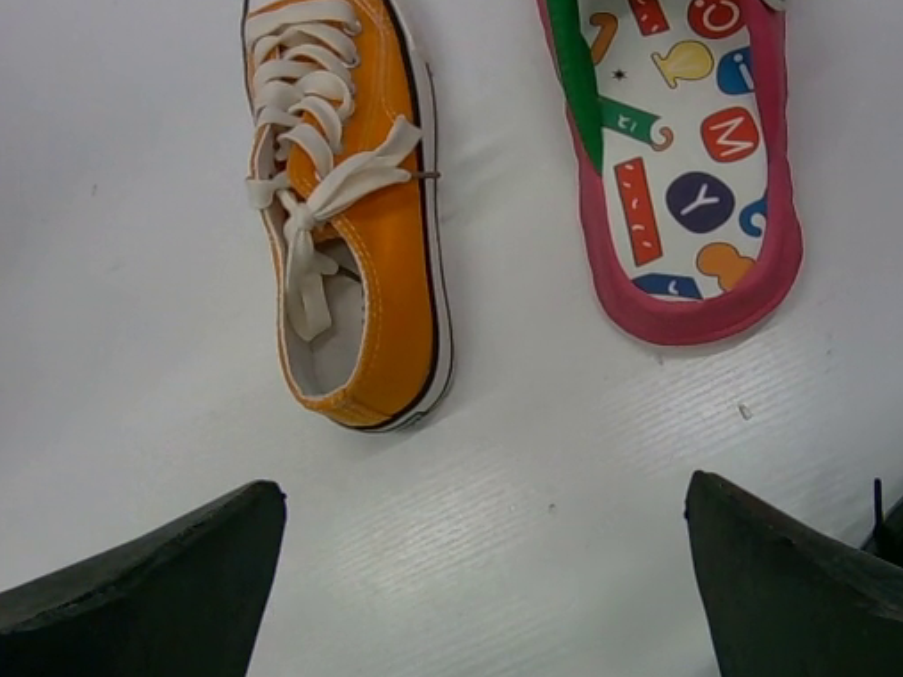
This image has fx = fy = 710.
On a mirror-reversed display of this view, which side of the orange sneaker would the flip-flop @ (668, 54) show up on, left or right?
left
From the camera's view, is it untrue that the orange sneaker is not to the right of the flip-flop?
no
